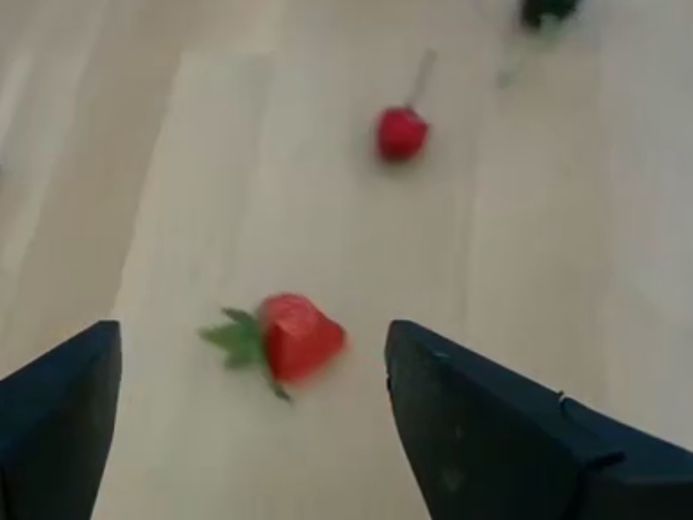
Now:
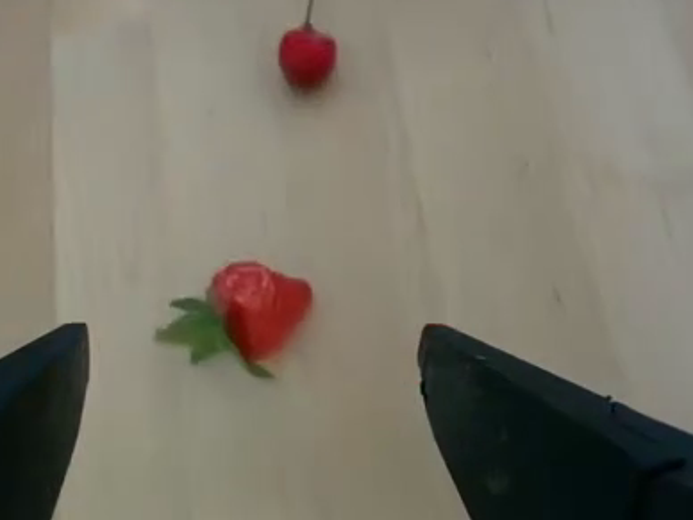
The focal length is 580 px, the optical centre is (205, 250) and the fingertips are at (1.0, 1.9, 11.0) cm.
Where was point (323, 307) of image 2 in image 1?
[352, 354]
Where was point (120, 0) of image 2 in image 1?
[251, 38]
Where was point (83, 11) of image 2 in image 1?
[216, 39]
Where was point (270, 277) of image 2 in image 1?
[314, 314]
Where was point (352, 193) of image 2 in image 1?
[407, 264]
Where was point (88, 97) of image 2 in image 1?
[199, 114]
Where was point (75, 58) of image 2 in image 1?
[198, 78]
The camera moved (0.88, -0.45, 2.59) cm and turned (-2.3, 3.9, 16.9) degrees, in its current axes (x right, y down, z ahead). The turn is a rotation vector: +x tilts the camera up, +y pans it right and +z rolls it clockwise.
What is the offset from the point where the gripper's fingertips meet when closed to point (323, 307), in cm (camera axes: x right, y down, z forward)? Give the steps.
Same point in image 1: (352, 354)
Lens distortion: small
Corrected for the turn = (352, 354) rotated by (2.3, -3.9, -16.9) degrees = (330, 289)
Disparity in y = 289 - 307 = -18 px
Pixels from centre = 289 - 250 = 39 px
Depth = (focal length * move down - pixels from centre * move ahead) / disparity = (580 * (-0.45) - 39 * 2.59) / (-18) = (-261 - 101.01) / (-18) = -362.01 / (-18) = 20.1 cm
Right of the camera = (x - centre x) * depth / focal length = (323 - 205) * 20.1 / 580 = 4.1 cm
Down from the camera = (y - centre y) * depth / focal length = (307 - 250) * 20.1 / 580 = 2.0 cm
From the fingertips = (right, down, depth) - fingertips = (4.1, 2.0, 20.1) - (1.0, 1.9, 11.0) = (3.1, 0.1, 9.1) cm
Is that point where the fingertips would close? no
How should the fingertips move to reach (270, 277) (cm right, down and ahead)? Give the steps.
Same point in image 1: (314, 314)
Lens distortion: small
Corrected for the turn = (314, 314) rotated by (2.3, -3.9, -16.9) degrees = (284, 262)
Disparity in y = 262 - 277 = -15 px
Pixels from centre = 262 - 250 = 12 px
Depth = (focal length * move down - pixels from centre * move ahead) / disparity = (580 * (-0.45) - 12 * 2.59) / (-15) = (-261 - 31.08) / (-15) = -292.08 / (-15) = 19.5 cm
Right of the camera = (x - centre x) * depth / focal length = (270 - 205) * 19.5 / 580 = 2.2 cm
Down from the camera = (y - centre y) * depth / focal length = (277 - 250) * 19.5 / 580 = 0.9 cm
From the fingertips = (right, down, depth) - fingertips = (2.2, 0.9, 19.5) - (1.0, 1.9, 11.0) = (1.2, -1.0, 8.5) cm
Is that point where the fingertips would close? no
